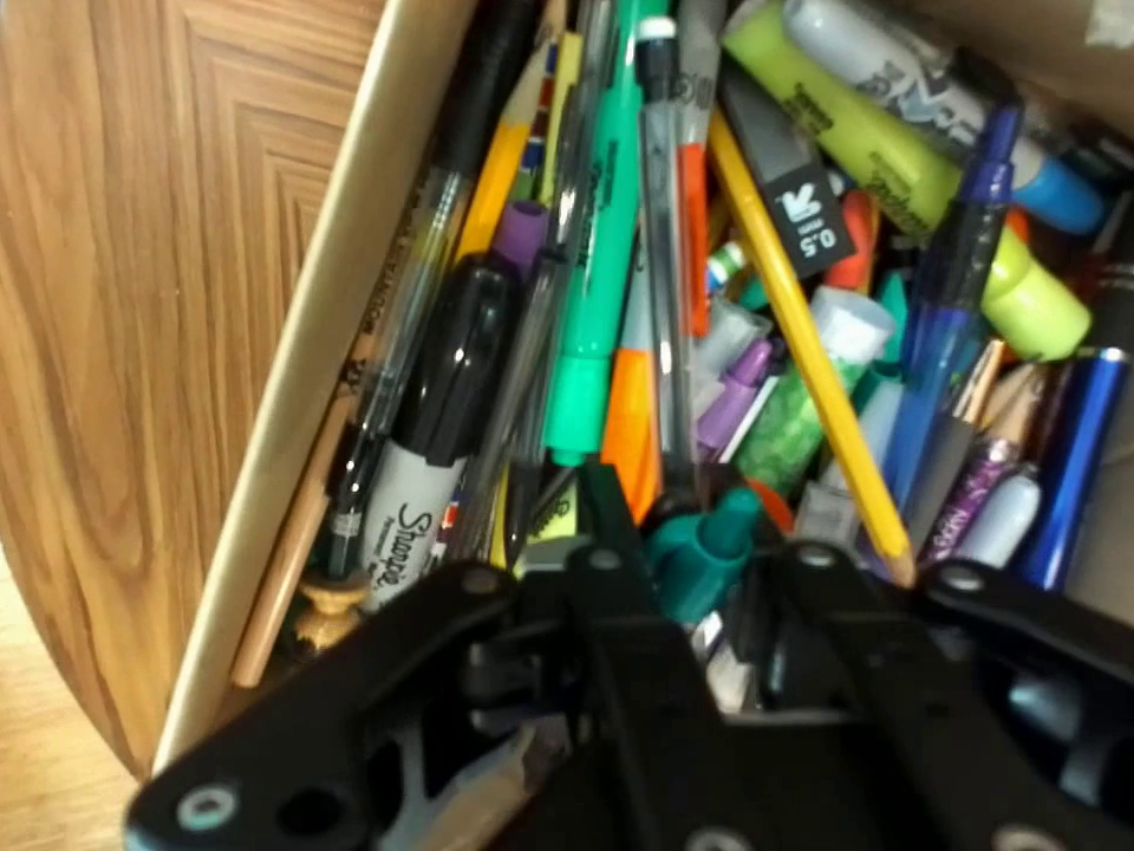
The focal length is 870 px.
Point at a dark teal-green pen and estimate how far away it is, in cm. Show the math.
Pixel: (704, 560)
Edges: (691, 514), (727, 592)
Span in pixels = √((727 − 691)² + (592 − 514)²) = 86 px
Physical span ≈ 1.5 cm
Distance = focal length × physical span / span in pixels = 870 × 1.5 / 86 = 15.2 cm
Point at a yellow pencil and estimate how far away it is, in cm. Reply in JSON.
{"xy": [807, 344], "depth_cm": 20.2}
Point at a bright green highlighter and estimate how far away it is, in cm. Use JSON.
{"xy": [604, 238], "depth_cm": 19.6}
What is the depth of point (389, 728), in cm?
9.6
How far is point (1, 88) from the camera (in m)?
0.23
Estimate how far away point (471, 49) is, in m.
0.18
